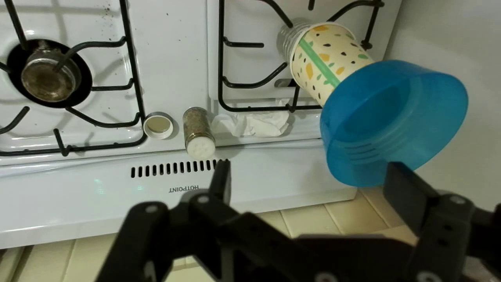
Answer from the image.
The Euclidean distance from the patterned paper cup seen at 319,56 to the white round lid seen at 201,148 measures 20 centimetres.
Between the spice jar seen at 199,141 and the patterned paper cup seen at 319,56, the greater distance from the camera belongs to the spice jar.
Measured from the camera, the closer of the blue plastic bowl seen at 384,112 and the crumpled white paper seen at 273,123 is the blue plastic bowl.
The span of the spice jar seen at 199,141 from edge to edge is 4 centimetres.
